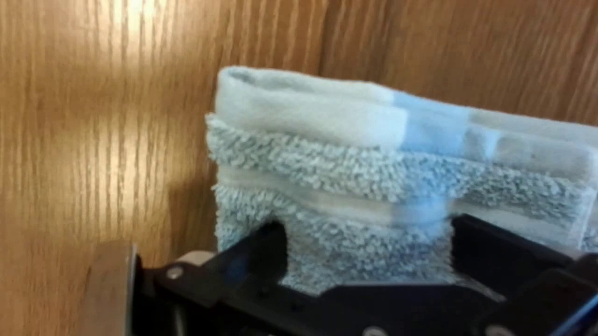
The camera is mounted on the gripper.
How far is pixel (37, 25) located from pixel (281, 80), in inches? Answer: 3.2 in
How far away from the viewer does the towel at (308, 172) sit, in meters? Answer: 0.120 m
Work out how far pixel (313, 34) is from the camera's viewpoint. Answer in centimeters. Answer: 12.0 cm
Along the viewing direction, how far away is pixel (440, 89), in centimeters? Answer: 12.9 cm
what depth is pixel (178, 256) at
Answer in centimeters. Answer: 14.0 cm
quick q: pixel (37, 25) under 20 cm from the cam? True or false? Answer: true
